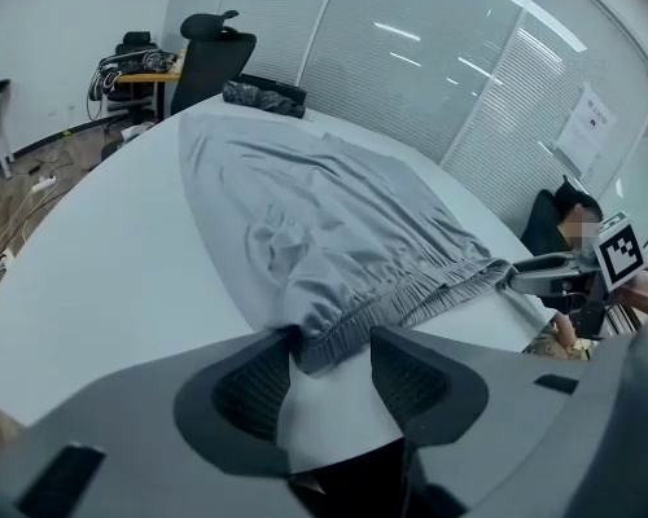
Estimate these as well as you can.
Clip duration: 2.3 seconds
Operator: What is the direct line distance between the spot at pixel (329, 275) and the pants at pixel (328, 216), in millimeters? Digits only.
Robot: 86
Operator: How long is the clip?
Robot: 2.3 seconds
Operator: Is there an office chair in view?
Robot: Yes, a black one.
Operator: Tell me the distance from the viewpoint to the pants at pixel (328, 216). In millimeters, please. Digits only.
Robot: 196
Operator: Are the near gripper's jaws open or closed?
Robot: Open.
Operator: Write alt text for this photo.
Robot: A gripper's-eye view of a gray garment with an elastic waistband lying on a white table in an office.
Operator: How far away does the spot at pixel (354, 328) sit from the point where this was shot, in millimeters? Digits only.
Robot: 119
